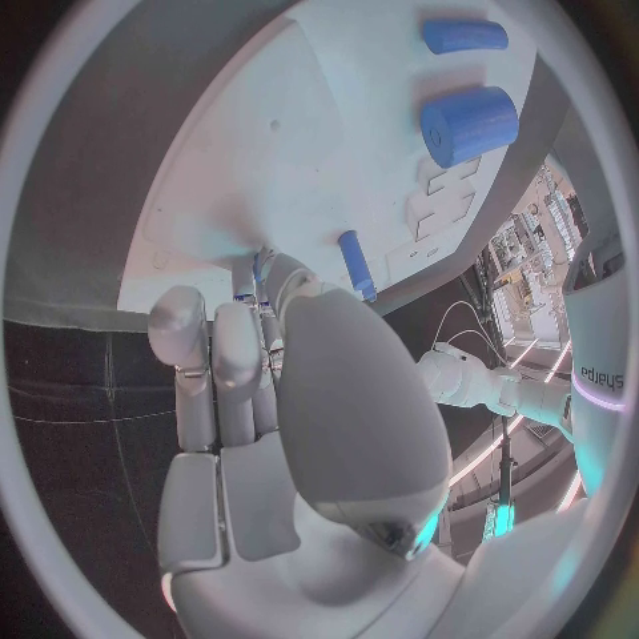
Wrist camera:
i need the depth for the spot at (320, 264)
It's about 0.193 m away.
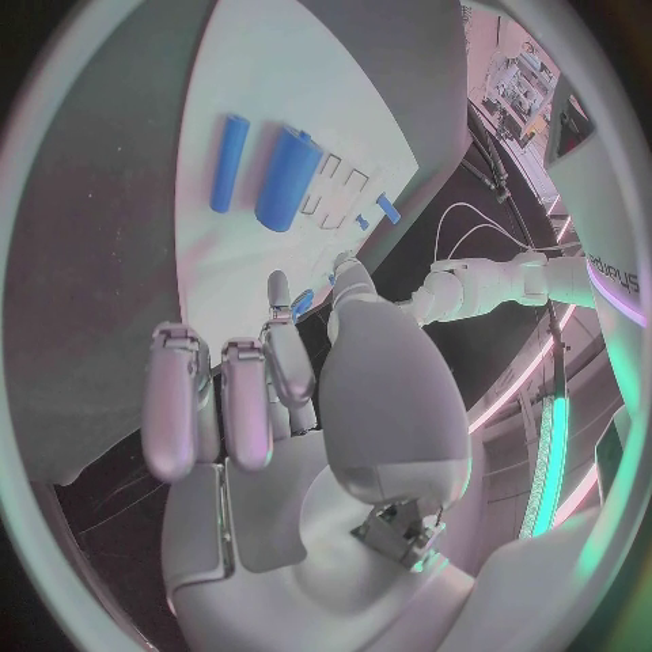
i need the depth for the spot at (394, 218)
It's about 0.254 m away.
